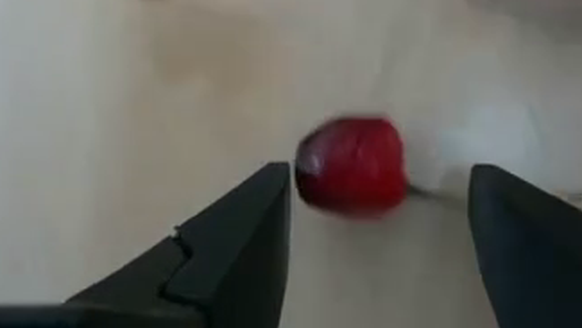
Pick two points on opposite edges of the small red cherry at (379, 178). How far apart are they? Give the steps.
Physical size ~ 1.8 cm
Edge pixels: (379, 117), (379, 217)
Size in the image = 217 - 117 = 100 px
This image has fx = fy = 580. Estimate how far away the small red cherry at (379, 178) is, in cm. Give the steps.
Distance = focal length * physical size / size in the image = 580 * 1.8 / 100 = 10.4 cm
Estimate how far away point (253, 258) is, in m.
0.074
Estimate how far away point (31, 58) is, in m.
0.130
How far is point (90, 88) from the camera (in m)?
0.128
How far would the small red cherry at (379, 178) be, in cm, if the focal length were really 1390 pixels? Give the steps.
Distance = focal length * physical size / size in the image = 1390 * 1.8 / 100 = 25.0 cm
